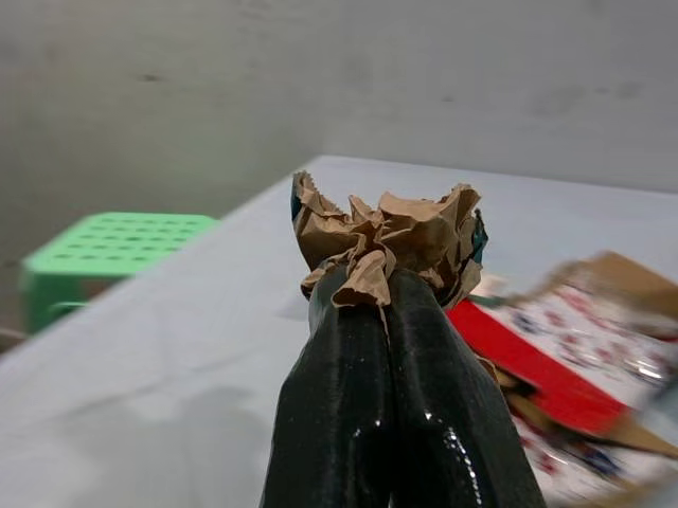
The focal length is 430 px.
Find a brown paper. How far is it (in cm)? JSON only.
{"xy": [422, 237], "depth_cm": 11.3}
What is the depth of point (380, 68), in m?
0.811
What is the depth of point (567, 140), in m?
0.839
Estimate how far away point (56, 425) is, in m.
0.195
